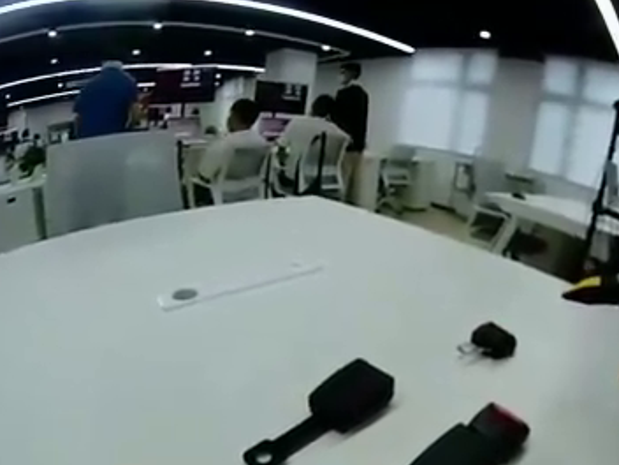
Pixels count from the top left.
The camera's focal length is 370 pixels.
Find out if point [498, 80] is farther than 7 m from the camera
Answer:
no
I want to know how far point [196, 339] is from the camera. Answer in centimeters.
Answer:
42.5
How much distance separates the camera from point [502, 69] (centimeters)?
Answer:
396.5
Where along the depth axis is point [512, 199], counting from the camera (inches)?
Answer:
76.2
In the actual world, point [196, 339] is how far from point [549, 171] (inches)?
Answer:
173.3
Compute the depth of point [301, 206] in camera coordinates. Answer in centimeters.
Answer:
114.5
